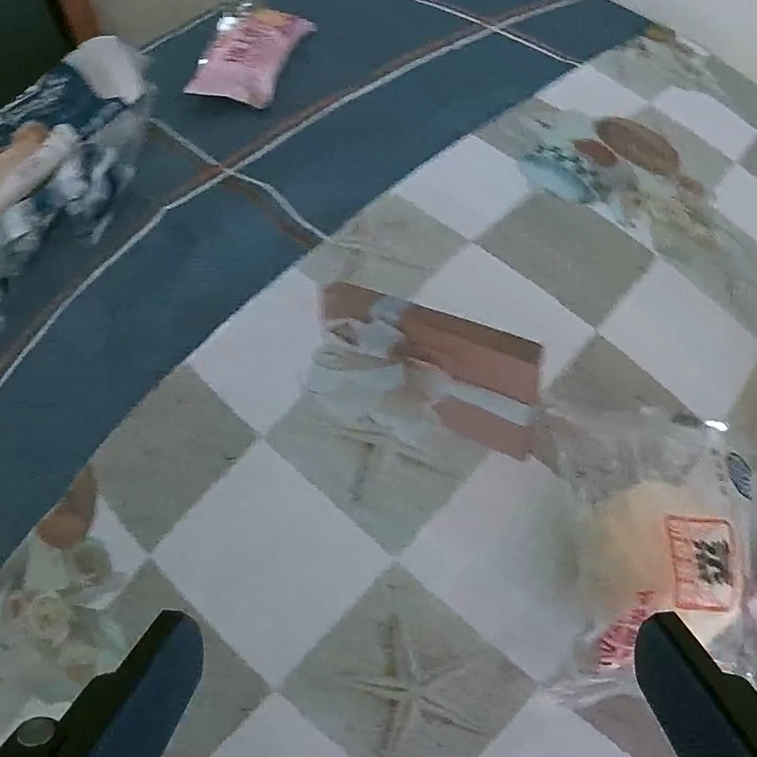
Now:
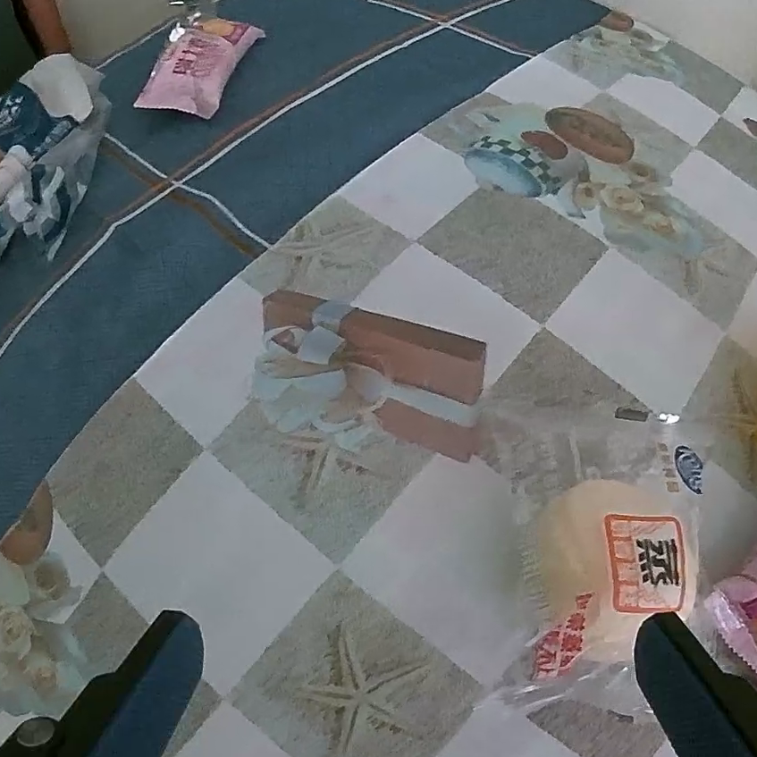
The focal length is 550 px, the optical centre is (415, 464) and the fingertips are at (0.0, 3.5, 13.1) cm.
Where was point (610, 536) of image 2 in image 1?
[670, 536]
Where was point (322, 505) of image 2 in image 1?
[380, 498]
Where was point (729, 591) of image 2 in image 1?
out of view
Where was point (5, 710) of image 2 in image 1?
[37, 698]
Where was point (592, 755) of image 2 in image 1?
[634, 750]
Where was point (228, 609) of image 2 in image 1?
[279, 600]
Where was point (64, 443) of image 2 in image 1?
[109, 427]
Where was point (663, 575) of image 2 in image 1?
[717, 574]
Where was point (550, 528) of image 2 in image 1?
[609, 526]
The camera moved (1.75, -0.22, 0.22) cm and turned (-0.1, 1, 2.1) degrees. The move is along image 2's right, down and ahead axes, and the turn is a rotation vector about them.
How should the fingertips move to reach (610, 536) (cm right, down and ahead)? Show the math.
In image 1: (670, 536)
Lens distortion: too large to triangulate
Depth ~ 14.5 cm
Right of the camera ~ 5.4 cm
Down from the camera ~ 2.0 cm
From the fingertips = (right, down, depth) - fingertips = (5.4, 2.0, 14.5) - (0.0, 3.5, 13.1) = (5.4, -1.5, 1.4) cm
Between the fingers? no
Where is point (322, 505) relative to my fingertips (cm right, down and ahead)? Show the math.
In image 1: (380, 498)
Lens distortion: small
Corrected for the turn = (380, 498) rotated by (0.1, -1, -2.1) degrees = (372, 499)
Disparity in x = 372 - 322 = 50 px
Pixels from centre = 372 - 415 = -43 px
Depth = (focal length * move right - pixels from centre * move ahead) / disparity = (550 * 1.75 - (-43) * 0.22) / 50 = (962.5 - (-9.46)) / 50 = 971.96 / 50 = 19.4 cm
Right of the camera = (x - centre x) * depth / focal length = (322 - 415) * 19.4 / 550 = -3.3 cm
Down from the camera = (y - centre y) * depth / focal length = (505 - 464) * 19.4 / 550 = 1.4 cm
From the fingertips = (right, down, depth) - fingertips = (-3.3, 1.4, 19.4) - (0.0, 3.5, 13.1) = (-3.3, -2.1, 6.3) cm
Between the fingers? no
